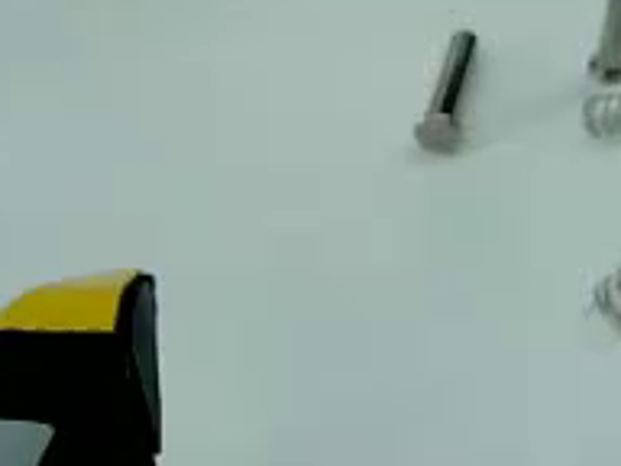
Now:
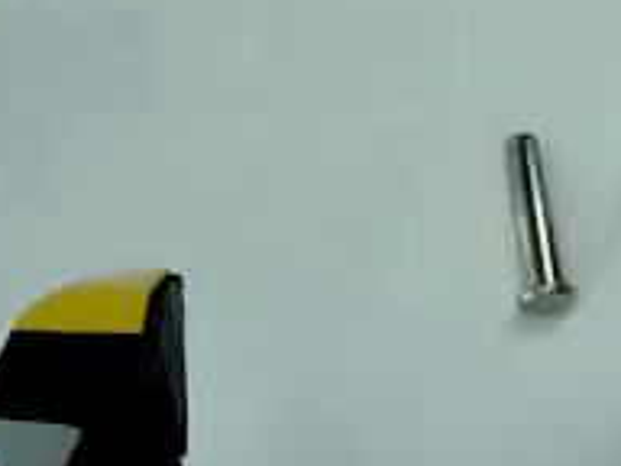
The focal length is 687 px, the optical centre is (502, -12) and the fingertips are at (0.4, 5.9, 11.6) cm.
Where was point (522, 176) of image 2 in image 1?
[455, 57]
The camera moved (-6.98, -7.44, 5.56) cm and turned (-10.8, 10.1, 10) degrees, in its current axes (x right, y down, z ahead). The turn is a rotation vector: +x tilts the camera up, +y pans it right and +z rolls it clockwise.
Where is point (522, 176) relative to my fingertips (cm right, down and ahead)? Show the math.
Match in image 1: (455, 57)
Lens distortion: small
Without the rotation = (455, 57) rotated by (10.8, -10.1, -10) degrees = (333, -54)
Disparity in y = -54 − 176 = -230 px
Pixels from centre = -54 − (-12) = -42 px
Depth = (focal length × move down − pixels from centre × move ahead) / disparity = (687 × (-7.44) − (-42) × 5.56) / (-230) = (-5111.28 − (-233.52)) / (-230) = -4877.76 / (-230) = 21.2 cm
Right of the camera ≈ 0.6 cm
Down from the camera ≈ 6.0 cm
Offset = (right, down, depth) − fingertips = (0.6, 6.0, 21.2) − (0.4, 5.9, 11.6) = (0.2, 0.1, 9.6) cm
Between the fingers? no
